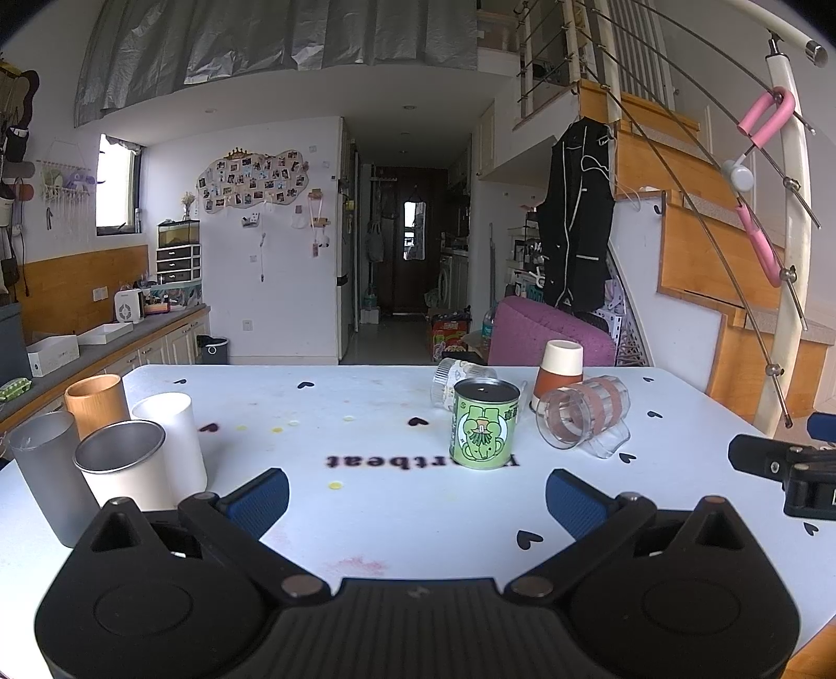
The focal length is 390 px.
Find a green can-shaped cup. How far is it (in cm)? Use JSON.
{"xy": [486, 406], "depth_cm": 39.8}
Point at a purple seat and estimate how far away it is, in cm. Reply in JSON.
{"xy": [523, 324], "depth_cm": 134.4}
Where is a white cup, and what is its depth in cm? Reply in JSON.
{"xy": [135, 470], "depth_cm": 21.6}
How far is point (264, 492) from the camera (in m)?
0.116
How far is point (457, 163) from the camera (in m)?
3.754
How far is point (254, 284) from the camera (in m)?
2.767
